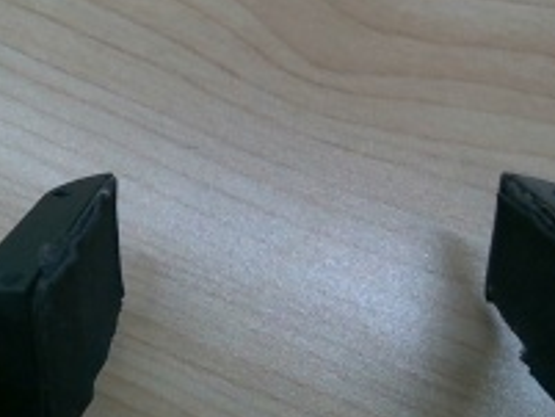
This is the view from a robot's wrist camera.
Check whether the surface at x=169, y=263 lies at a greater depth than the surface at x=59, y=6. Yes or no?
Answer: No
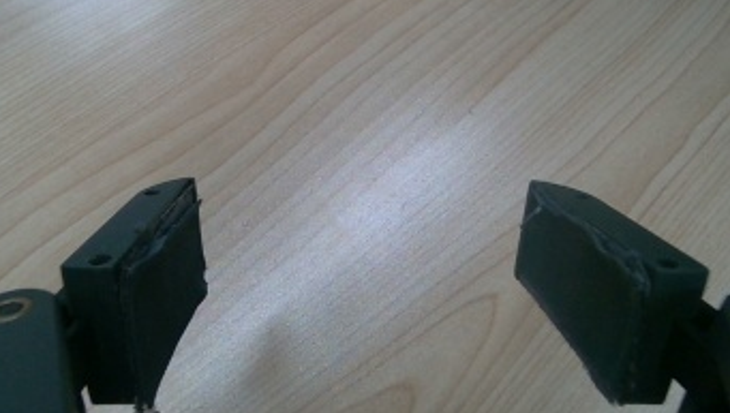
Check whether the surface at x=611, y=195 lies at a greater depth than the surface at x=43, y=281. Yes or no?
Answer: Yes
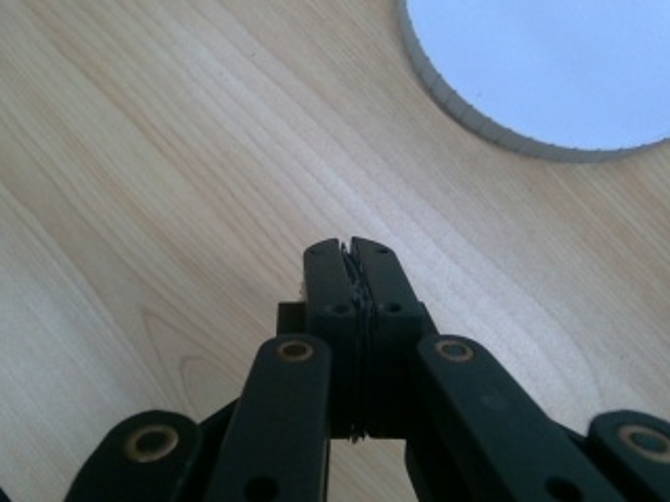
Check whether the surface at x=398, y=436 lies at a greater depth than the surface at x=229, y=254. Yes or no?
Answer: No
